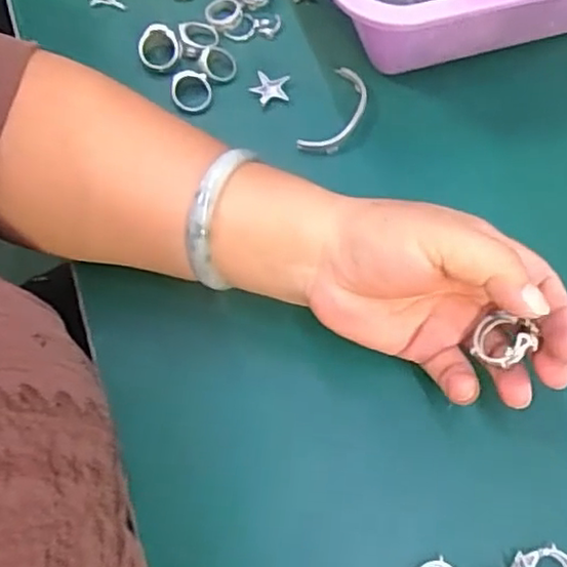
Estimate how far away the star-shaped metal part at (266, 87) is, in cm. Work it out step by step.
Edge pixels: (248, 90), (285, 90)
True size ≈ 2.3 cm
Apparent size = 285 − 248 = 37 px
Focal length ≈ 660 px
Distance from the camera = focal length × true size ÷ apparent size = 660 × 2.3 ÷ 37 = 41.0 cm
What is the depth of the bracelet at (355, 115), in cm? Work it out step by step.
Edge pixels: (353, 70), (307, 153)
True size ≈ 5.7 cm
Apparent size = √((353 − 307)² + (153 − 70)²) = 95 px
Distance from the camera = focal length × true size ÷ apparent size = 660 × 5.7 ÷ 95 = 39.6 cm
